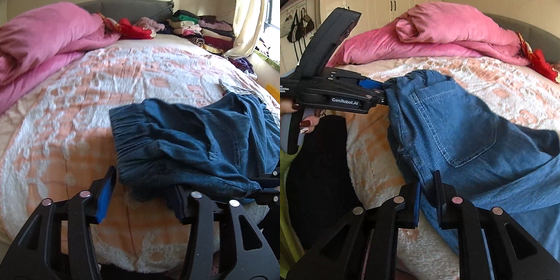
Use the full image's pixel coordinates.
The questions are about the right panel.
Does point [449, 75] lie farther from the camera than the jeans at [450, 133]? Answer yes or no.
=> Yes
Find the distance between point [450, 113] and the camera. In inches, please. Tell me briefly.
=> The camera is separated from point [450, 113] by 6.3 in.
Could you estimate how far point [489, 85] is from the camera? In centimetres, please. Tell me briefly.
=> Point [489, 85] is at a depth of 28.9 cm.
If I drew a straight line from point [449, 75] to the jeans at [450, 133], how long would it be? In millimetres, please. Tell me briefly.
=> Measured point to point, point [449, 75] and the jeans at [450, 133] are 255 mm apart.
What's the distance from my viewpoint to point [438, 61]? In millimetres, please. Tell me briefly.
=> Point [438, 61] lies at roughly 393 mm from the camera.
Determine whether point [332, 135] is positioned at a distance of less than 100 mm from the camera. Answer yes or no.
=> No
